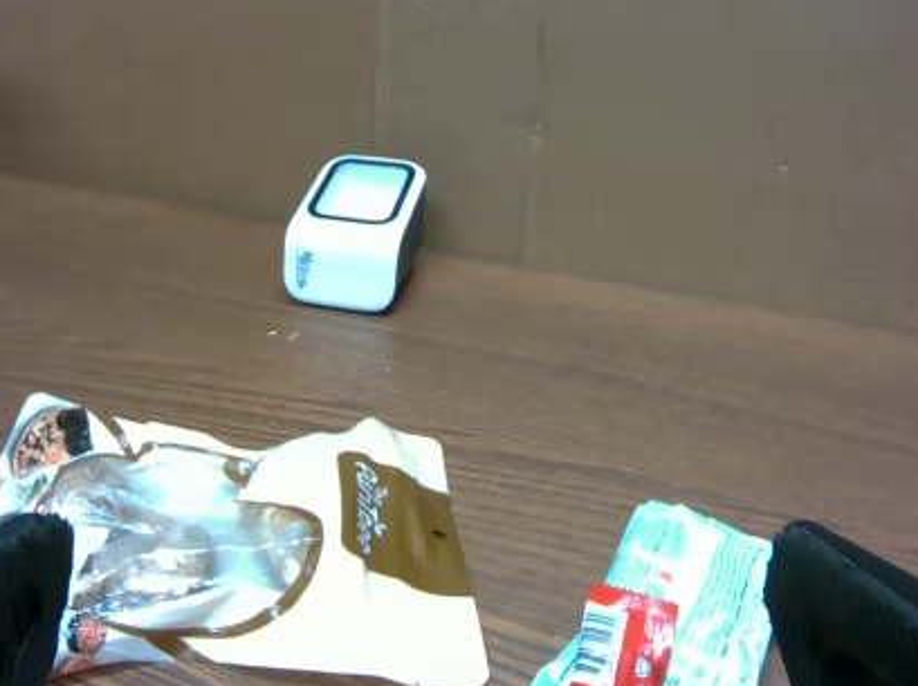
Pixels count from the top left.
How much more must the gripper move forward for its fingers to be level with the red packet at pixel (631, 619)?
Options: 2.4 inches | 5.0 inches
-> 5.0 inches
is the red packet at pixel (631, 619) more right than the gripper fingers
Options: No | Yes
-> Yes
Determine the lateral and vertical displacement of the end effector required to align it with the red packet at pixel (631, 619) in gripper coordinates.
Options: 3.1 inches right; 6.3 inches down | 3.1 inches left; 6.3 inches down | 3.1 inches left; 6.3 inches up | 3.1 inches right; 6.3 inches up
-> 3.1 inches right; 6.3 inches down
